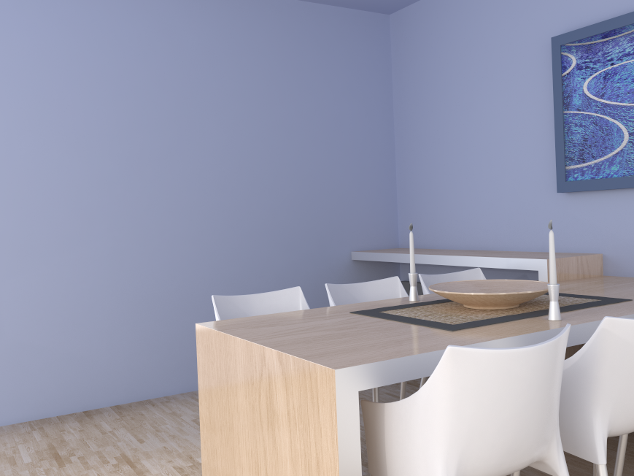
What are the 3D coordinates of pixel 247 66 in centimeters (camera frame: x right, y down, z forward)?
(-48, -119, 448)

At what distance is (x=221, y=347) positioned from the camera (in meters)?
2.29

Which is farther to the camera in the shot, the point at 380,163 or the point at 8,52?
the point at 380,163

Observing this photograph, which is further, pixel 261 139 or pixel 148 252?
pixel 261 139

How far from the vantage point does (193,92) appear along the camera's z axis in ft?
14.0

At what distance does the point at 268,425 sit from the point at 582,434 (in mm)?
934

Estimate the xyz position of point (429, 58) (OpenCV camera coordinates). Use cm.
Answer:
(83, -133, 474)

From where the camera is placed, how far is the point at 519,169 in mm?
4067

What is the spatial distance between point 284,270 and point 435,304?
2.03m

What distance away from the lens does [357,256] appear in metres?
4.86

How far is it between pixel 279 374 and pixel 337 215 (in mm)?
3017

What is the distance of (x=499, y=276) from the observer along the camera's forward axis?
427 centimetres

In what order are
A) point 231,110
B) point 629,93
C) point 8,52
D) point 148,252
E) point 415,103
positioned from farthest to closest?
point 415,103 > point 231,110 > point 148,252 > point 8,52 > point 629,93

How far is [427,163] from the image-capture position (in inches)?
189

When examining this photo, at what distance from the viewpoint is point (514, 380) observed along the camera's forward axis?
157cm

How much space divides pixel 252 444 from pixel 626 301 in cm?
158

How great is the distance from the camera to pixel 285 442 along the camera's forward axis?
1.90 m

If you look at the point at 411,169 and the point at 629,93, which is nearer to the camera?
the point at 629,93

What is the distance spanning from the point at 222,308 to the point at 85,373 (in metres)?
1.58

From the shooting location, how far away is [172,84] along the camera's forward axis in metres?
4.20

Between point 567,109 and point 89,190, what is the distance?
113 inches

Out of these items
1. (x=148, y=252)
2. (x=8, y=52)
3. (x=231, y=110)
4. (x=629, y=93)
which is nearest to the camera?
(x=629, y=93)

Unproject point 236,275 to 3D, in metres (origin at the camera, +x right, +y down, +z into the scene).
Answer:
(-0.55, 0.26, 4.44)
